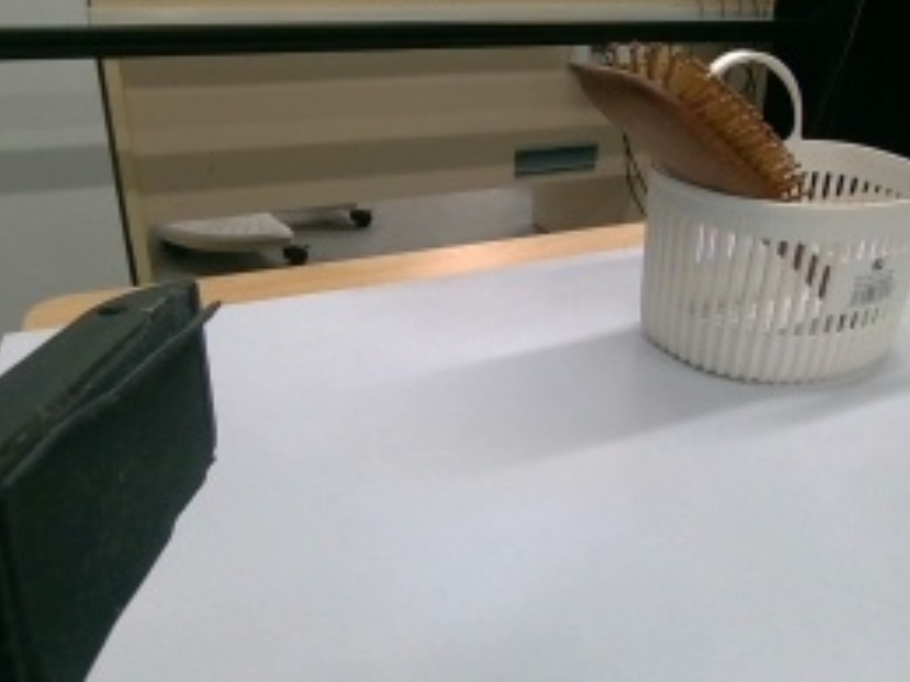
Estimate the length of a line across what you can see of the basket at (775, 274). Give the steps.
Real span ≈ 14.6 cm
Edge pixels: (653, 171), (904, 297)
Span in pixels = √((904 − 653)² + (297 − 171)²) = 281 px
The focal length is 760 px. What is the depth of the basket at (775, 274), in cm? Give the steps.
Depth = focal length × real span / span in pixels = 760 × 14.6 / 281 = 39.5 cm
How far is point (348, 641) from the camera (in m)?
0.241
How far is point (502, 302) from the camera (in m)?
0.482
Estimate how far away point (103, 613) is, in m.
0.068
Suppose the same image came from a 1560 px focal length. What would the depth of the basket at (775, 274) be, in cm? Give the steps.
Depth = focal length × real span / span in pixels = 1560 × 14.6 / 281 = 81.1 cm
